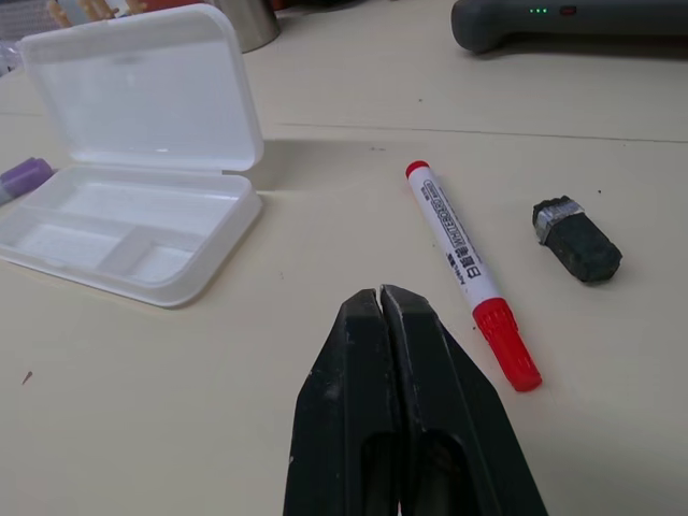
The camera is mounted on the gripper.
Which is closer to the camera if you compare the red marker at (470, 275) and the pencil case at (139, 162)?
The closer one is the red marker.

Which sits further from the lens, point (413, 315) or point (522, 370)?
The farther one is point (522, 370).

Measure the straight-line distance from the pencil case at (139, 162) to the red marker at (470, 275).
Just about 25.7 cm.

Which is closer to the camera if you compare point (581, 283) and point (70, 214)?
It looks like point (581, 283) is nearer.

